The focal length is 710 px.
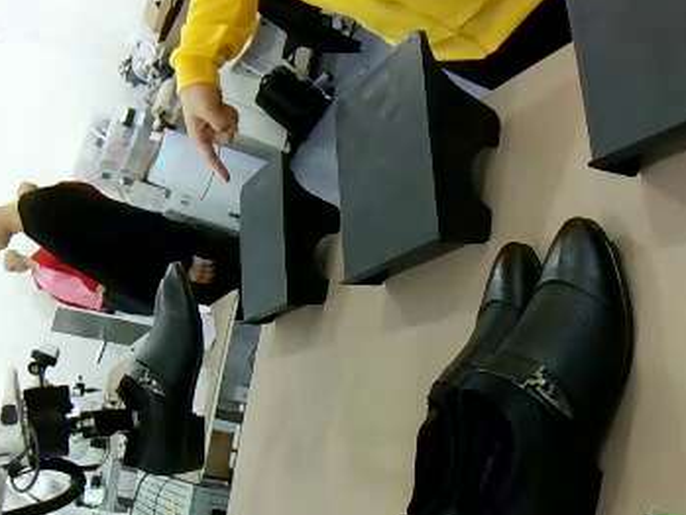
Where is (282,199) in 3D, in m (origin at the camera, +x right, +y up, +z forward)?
(-0.095, 0.090, 1.105)

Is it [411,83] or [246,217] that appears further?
[246,217]

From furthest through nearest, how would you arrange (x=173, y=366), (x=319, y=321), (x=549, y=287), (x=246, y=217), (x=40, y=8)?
1. (x=40, y=8)
2. (x=246, y=217)
3. (x=319, y=321)
4. (x=173, y=366)
5. (x=549, y=287)

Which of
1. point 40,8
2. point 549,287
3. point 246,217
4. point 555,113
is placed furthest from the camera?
point 40,8

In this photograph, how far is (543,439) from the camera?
0.459m

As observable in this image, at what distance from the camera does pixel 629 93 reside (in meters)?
0.485

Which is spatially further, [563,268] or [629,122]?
[563,268]

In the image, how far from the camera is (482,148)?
30.06 inches

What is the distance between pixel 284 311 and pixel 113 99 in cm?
453.6

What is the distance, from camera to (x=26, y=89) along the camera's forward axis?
481.6cm

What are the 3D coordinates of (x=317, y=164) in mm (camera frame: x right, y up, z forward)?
(-154, 551, 4190)

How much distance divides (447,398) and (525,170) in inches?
10.87

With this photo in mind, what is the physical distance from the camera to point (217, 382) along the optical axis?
6.858 feet

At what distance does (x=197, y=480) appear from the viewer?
210.4 centimetres

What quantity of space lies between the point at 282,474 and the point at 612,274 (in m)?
0.669

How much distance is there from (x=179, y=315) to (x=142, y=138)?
4104 millimetres

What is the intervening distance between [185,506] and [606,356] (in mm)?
1891

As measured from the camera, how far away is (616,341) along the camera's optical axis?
1.629 feet

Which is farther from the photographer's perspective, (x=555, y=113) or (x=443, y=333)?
(x=443, y=333)

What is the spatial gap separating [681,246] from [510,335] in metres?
0.146

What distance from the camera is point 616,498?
18.42 inches

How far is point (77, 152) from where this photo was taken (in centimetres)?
505.0

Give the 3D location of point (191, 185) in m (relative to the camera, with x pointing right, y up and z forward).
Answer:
(-0.916, 0.442, 4.258)
